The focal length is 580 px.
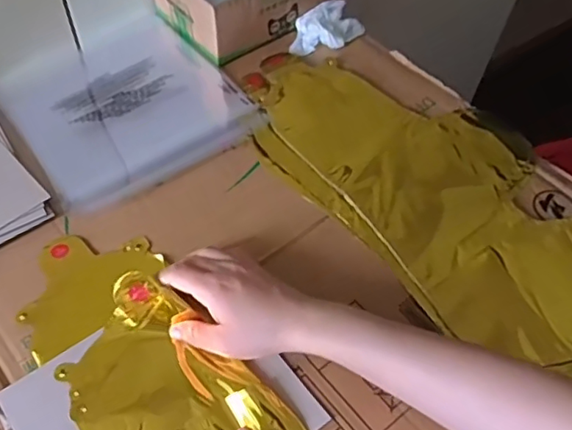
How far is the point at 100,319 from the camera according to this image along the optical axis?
455 millimetres

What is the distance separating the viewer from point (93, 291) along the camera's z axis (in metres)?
0.469

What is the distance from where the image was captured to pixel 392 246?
1.678 ft

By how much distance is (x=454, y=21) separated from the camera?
4.903 ft

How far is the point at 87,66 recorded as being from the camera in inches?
26.77

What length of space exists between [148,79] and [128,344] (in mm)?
308

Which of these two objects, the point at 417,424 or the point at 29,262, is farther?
the point at 29,262

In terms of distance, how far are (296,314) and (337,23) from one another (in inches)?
15.31

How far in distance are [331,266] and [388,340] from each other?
11.5cm

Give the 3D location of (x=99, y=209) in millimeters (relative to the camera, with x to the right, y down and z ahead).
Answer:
(-171, -5, 522)

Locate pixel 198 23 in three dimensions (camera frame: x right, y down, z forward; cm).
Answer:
(-9.3, -19.9, 62.3)

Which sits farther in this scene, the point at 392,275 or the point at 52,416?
the point at 392,275

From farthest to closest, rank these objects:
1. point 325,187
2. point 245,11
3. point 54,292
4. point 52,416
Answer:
point 245,11
point 325,187
point 54,292
point 52,416

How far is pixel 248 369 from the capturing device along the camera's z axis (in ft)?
1.428

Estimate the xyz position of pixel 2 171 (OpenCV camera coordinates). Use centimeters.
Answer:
(-26.6, -4.1, 52.9)

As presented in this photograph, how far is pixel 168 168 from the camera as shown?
0.563 m

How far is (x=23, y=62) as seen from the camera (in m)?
0.651

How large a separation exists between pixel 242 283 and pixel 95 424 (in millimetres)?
148

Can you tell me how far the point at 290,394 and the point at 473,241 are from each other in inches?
8.29

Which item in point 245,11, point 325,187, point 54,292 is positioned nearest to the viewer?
point 54,292

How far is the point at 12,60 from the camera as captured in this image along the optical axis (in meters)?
0.646

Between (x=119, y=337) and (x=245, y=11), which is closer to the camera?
(x=119, y=337)
